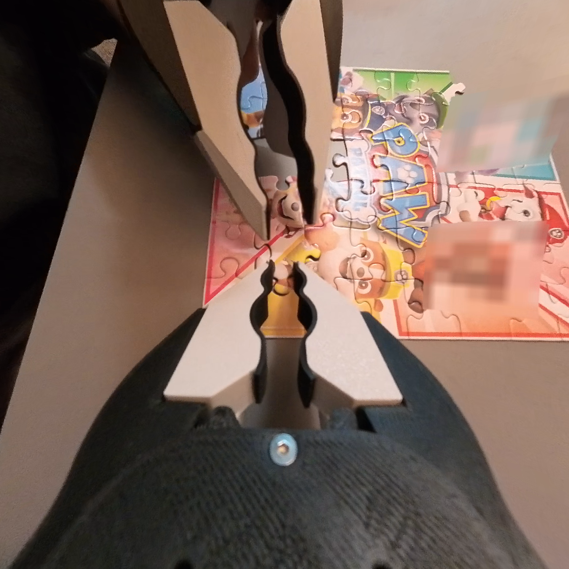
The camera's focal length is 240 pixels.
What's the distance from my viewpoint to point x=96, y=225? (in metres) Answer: 0.17
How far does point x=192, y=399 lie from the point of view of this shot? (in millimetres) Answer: 63
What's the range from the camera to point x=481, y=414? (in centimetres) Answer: 14
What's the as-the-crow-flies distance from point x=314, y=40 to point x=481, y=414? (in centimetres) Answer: 22
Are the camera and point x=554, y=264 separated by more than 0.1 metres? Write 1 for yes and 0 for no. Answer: 1
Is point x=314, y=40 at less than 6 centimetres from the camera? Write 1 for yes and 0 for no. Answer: 0
